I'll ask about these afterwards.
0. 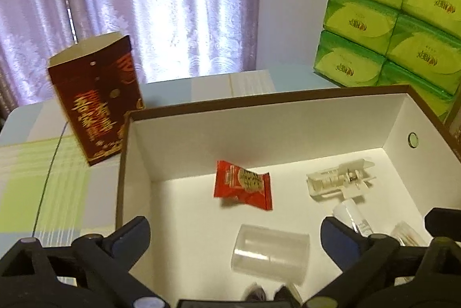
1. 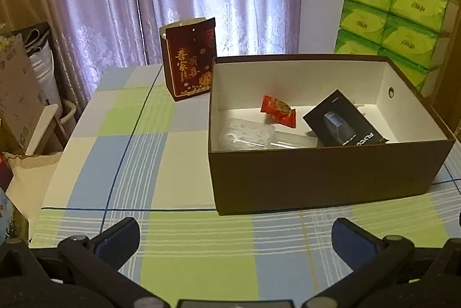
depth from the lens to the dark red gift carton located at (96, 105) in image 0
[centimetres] 31.7
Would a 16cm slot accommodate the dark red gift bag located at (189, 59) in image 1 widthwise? yes
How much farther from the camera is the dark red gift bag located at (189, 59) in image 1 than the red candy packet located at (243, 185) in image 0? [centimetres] 22.6
